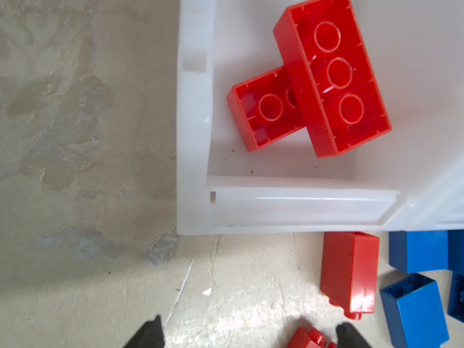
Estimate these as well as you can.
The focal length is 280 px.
> To push the red lego at (x=350, y=248) toward the gripper, which side of it should your hand go on, right or left, as seen from the camera?
Right
> Setting something down next to the red oblong plastic brick at (x=316, y=31) but not between the blue brick at (x=412, y=299) and the red oblong plastic brick at (x=316, y=31), which side of the red oblong plastic brick at (x=316, y=31) should it go, right or left?
Left
> If the gripper closed right now aiming at the red lego at (x=350, y=248), on which side of the red lego at (x=350, y=248), from the camera's view, would the gripper close, right or left?
Left
> Suppose a robot must pull the red oblong plastic brick at (x=316, y=31), not push it, so it lines up with the image centre. Which side of the red oblong plastic brick at (x=316, y=31) should the gripper hold, left or right?
Left
> Would a person facing the camera need to reach to their left to get the blue brick at (x=412, y=299)?
Yes
